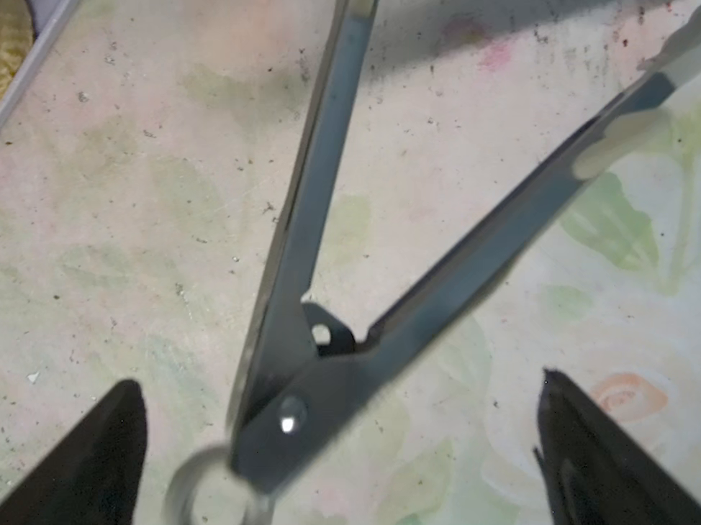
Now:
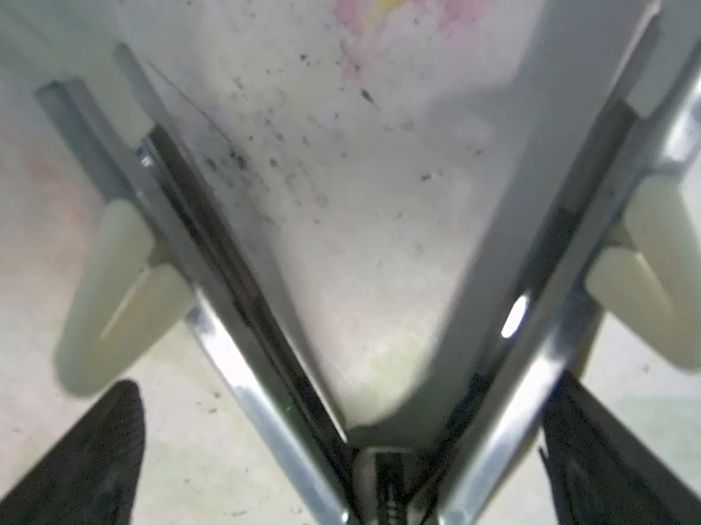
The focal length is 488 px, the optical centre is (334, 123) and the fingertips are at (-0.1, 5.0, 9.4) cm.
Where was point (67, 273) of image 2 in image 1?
[231, 47]
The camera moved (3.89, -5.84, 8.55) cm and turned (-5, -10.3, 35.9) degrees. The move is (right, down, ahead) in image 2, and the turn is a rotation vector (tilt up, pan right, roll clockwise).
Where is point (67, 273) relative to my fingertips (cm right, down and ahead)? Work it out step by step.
In image 1: (231, 47)
Lens distortion: small
With the camera's turn undone = (231, 47) rotated by (5, 10.3, -35.9) degrees = (277, 56)
Disparity in y = 56 - 273 = -217 px
Pixels from centre = 56 - 123 = -67 px
Depth = (focal length · move down - pixels from centre · move ahead) / disparity = (488 · (-5.84) - (-67) · 8.55) / (-217) = (-2849.92 - (-572.85)) / (-217) = -2277.07 / (-217) = 10.5 cm
Right of the camera ≈ -5.8 cm
Down from the camera ≈ 3.0 cm
From the fingertips = (right, down, depth) - fingertips = (-5.8, 3.0, 10.5) - (-0.1, 5.0, 9.4) = (-5.7, -2.0, 1.1) cm
Is that point where the fingertips would close? no
